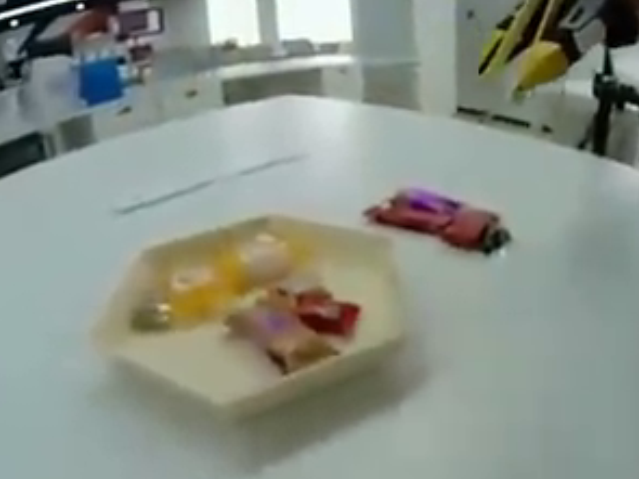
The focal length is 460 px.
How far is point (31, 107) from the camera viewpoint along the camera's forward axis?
80.54 inches

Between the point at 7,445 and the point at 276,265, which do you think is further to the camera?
the point at 276,265

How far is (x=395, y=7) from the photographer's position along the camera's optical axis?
4.177 m

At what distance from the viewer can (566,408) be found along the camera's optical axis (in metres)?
0.219

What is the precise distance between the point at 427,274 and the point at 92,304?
0.906ft

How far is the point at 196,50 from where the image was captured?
447.9 centimetres

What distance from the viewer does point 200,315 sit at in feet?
1.001

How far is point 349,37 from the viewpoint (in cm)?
507.1

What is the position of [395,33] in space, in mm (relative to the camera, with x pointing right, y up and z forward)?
(765, 2112, 4281)

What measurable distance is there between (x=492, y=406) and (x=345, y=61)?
10.971 feet

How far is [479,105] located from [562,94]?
9.923 ft

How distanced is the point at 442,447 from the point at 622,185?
1.966 feet

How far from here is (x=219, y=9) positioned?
5.508 meters

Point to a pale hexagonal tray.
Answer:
[219, 386]

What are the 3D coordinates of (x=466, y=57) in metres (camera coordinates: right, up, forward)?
(1.619, 2.083, 4.659)

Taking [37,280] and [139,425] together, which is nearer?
[139,425]

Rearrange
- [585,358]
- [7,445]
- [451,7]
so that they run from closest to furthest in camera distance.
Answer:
[7,445] → [585,358] → [451,7]

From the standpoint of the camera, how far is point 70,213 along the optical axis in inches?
22.43
